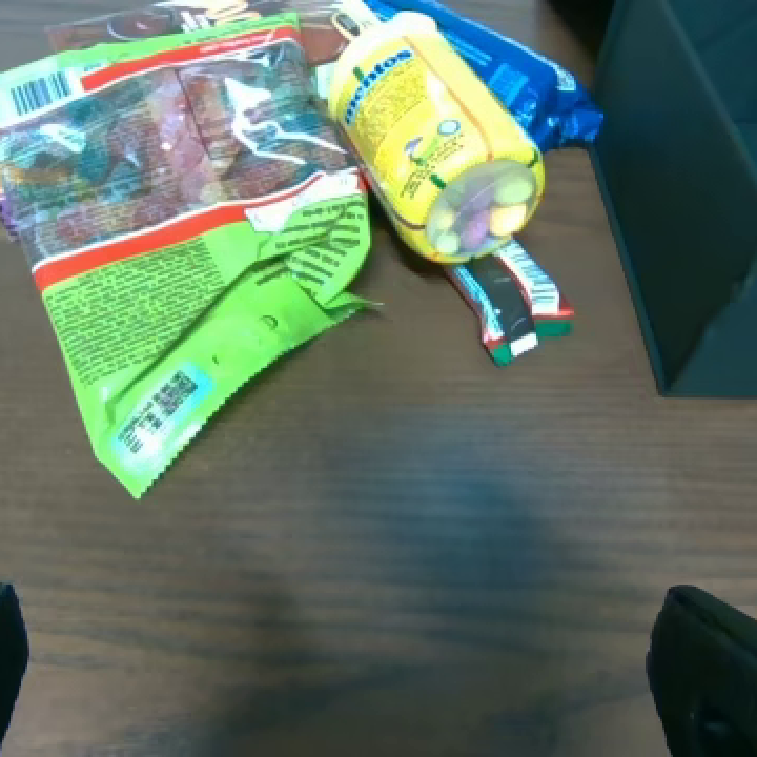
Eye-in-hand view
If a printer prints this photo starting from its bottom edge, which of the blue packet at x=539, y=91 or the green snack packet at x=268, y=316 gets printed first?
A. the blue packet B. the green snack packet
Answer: B. the green snack packet
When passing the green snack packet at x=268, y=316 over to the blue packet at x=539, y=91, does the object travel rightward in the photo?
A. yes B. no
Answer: A. yes
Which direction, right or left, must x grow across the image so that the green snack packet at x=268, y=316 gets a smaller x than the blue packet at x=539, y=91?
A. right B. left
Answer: A. right
